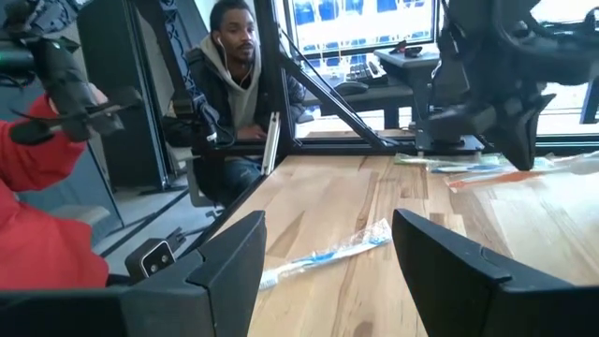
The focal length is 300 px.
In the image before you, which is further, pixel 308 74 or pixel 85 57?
pixel 85 57

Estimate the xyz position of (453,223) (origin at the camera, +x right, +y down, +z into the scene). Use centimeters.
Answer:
(20.5, 7.6, 41.9)

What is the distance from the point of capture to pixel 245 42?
118.4 cm

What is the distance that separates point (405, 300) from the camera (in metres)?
0.314

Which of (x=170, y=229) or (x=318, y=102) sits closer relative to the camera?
(x=318, y=102)

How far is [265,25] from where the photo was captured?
0.618m

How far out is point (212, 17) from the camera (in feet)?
3.897

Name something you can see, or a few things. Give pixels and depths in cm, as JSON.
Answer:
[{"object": "table", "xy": [318, 211], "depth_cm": 49.3}]

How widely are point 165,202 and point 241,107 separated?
1.479 meters

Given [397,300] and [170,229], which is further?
[170,229]

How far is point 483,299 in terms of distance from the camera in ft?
0.200

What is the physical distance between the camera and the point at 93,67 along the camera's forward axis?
99.01 inches

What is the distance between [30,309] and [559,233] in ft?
1.603

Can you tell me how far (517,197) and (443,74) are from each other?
25.4cm

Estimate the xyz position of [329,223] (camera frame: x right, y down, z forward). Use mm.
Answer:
(36, 83, 459)

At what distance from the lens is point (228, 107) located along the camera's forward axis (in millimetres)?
1291

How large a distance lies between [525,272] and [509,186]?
0.506 m

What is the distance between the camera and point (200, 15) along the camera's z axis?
2.957 metres
